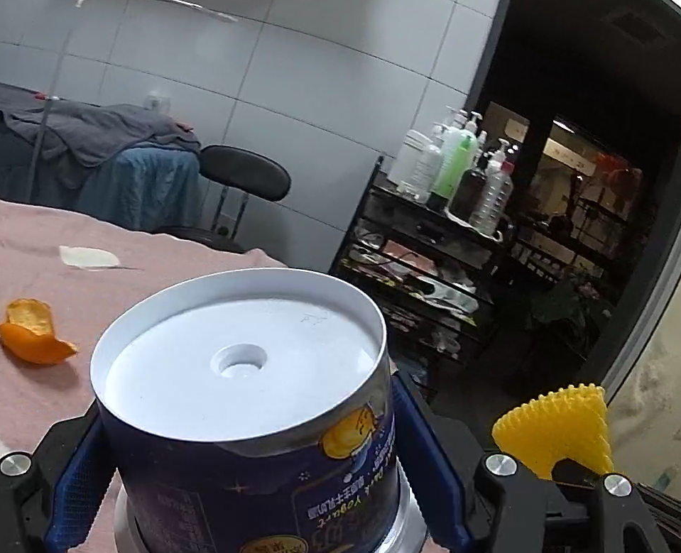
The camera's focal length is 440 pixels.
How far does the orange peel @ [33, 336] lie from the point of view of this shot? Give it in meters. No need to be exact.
0.25 meters
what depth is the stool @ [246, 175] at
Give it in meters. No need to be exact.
1.35 meters
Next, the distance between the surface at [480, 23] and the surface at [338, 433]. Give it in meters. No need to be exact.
1.53 meters
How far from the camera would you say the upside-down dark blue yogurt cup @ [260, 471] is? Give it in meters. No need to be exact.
0.07 meters
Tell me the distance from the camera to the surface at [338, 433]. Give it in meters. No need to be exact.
0.08 meters
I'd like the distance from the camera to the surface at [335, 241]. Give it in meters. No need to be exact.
1.50 meters
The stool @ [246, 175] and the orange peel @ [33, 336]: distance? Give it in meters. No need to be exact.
1.16 meters
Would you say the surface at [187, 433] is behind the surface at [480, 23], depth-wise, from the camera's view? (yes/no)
no
